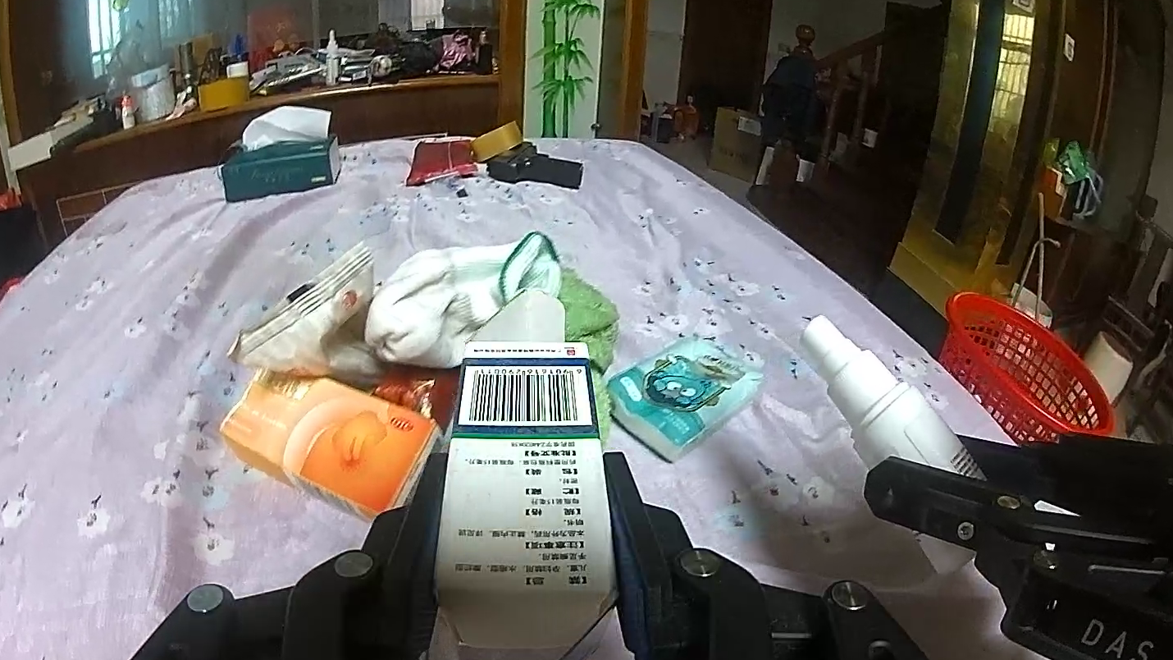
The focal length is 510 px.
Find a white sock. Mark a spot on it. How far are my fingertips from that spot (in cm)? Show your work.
Where the fingertips would meet: at (526, 468), depth ≈ 13.1 cm
White sock: at (423, 314), depth ≈ 21.1 cm
Ahead = object depth - fingertip depth = 21.1 - 13.1 = 8.0 cm
Right of the fingertips ≈ -4.4 cm
Down from the fingertips ≈ -4.4 cm
Straight-line distance = √(ahead² + right² + down²) = √(8.0² + (-4.4)² + (-4.4)²) = 10.1 cm
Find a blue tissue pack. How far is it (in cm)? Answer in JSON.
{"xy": [678, 396], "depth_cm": 24.2}
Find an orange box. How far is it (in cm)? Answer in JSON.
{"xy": [336, 441], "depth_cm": 19.9}
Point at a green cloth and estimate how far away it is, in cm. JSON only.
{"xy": [587, 314], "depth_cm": 25.0}
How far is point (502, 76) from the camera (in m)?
0.89
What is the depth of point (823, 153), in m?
2.66
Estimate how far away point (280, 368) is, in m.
0.20
